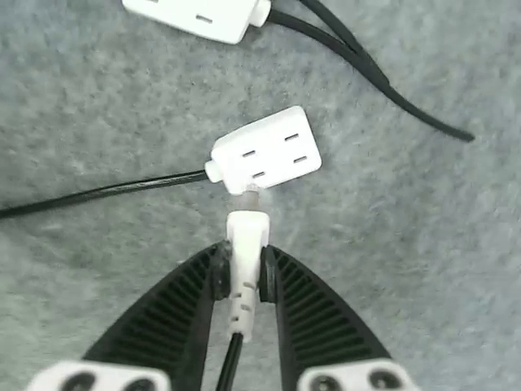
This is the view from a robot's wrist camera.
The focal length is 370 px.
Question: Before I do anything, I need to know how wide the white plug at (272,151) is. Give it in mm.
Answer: 32 millimetres wide.

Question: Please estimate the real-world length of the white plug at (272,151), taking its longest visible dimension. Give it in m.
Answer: I'd say 0.056 metres.

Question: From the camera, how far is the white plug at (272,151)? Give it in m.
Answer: Approximately 0.178 metres.

